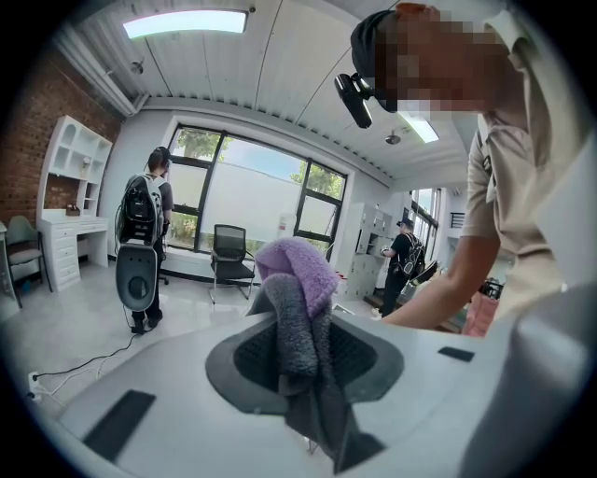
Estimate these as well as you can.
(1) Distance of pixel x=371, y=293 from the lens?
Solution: 273.7 cm
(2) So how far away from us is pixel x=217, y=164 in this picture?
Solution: 212.5 cm
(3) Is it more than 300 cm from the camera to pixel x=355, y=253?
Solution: No
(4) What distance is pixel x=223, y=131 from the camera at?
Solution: 197.1 cm
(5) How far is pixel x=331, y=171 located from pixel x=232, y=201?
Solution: 212.8 cm
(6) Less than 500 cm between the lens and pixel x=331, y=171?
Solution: Yes
